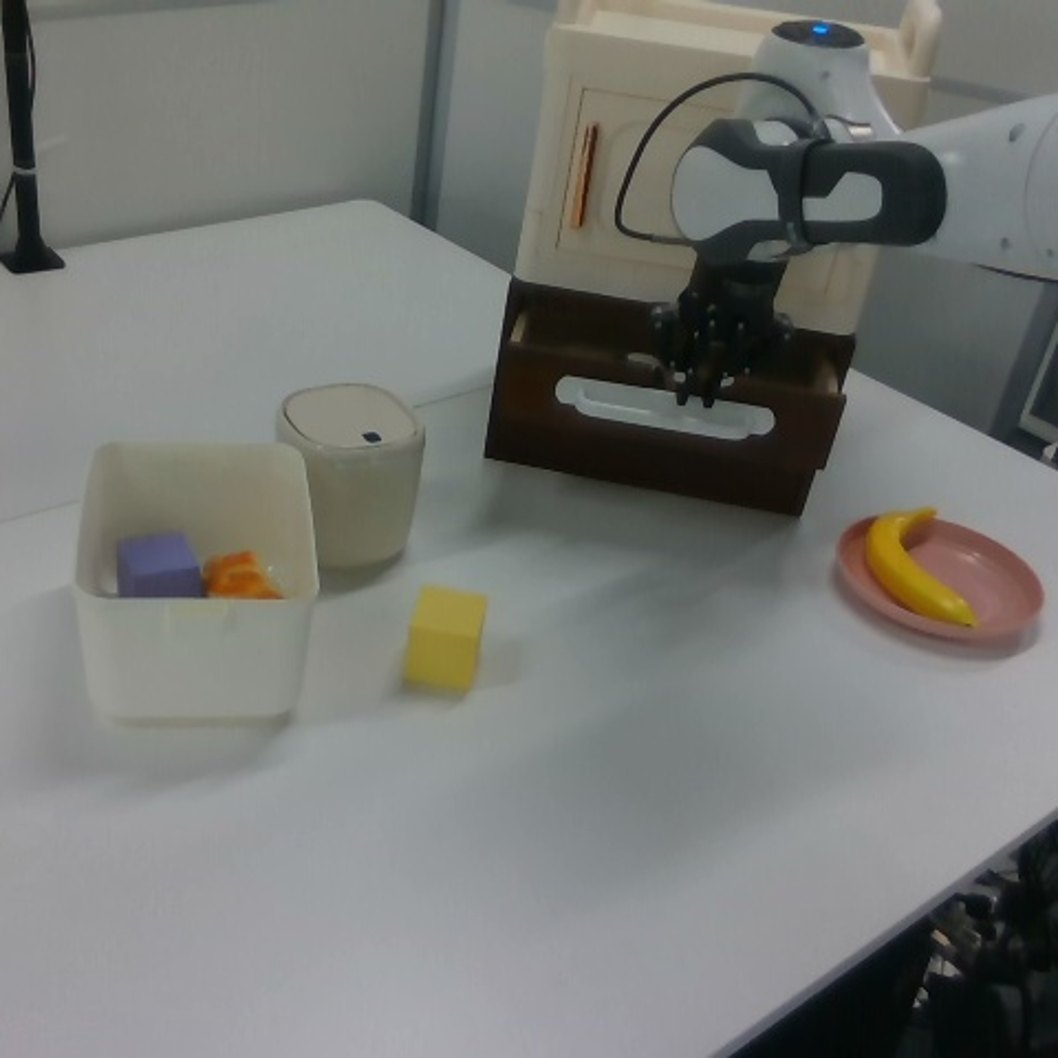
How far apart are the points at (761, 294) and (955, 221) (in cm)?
34.3
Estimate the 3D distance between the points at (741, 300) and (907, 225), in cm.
32.8
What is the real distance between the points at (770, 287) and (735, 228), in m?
0.207
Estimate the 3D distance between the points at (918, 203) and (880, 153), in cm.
4.2
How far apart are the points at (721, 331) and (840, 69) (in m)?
0.267
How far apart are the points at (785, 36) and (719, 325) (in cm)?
26.5
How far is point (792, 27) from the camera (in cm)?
100.3
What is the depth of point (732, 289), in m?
1.128
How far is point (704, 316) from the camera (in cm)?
117.8
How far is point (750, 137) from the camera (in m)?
0.931
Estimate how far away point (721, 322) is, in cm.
118.2
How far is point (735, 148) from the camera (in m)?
0.929
